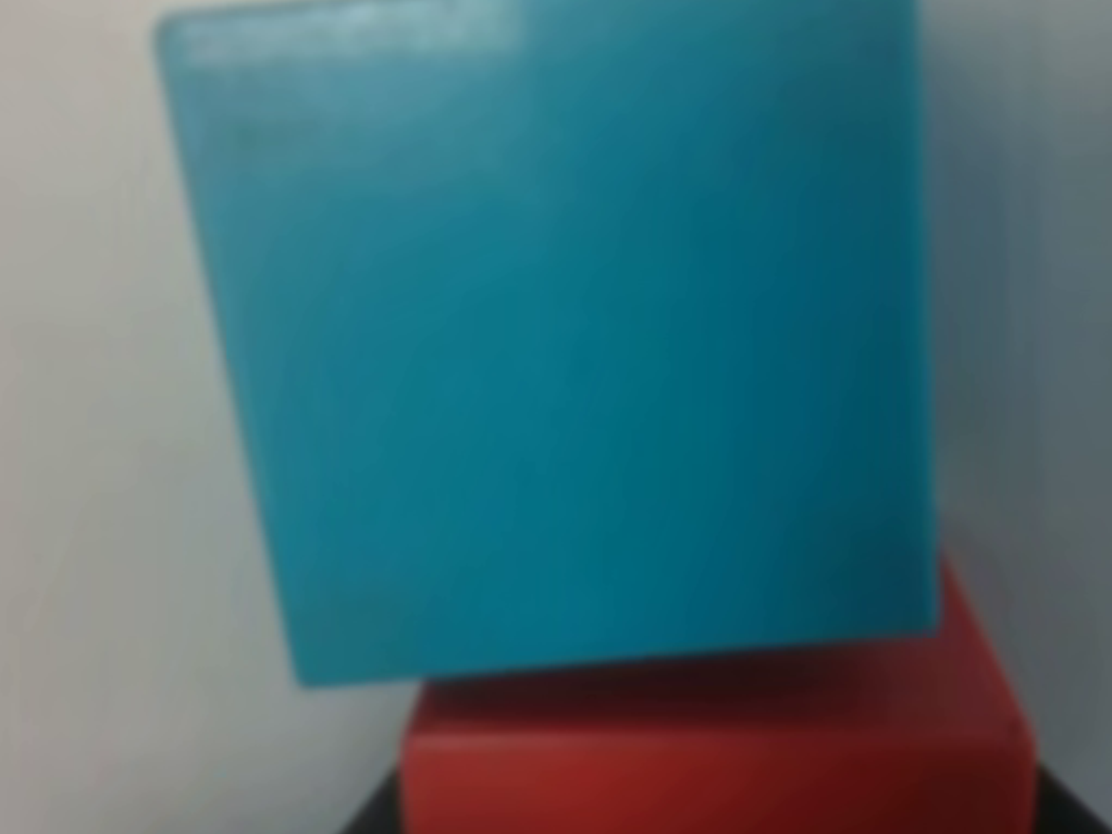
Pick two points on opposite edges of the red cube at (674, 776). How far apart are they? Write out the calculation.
Real span ~ 4.5 cm
Opposite edges: (401, 776), (1034, 776)
Span in the image = 1034 - 401 = 633 px
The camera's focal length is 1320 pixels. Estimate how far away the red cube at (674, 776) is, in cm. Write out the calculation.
Distance from the camera = focal length * real span / span in the image = 1320 * 4.5 / 633 = 9.4 cm
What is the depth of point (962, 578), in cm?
12.7
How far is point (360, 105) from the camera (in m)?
0.075
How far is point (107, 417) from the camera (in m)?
0.119
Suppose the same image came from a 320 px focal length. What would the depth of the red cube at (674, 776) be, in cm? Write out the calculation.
Distance from the camera = focal length * real span / span in the image = 320 * 4.5 / 633 = 2.3 cm
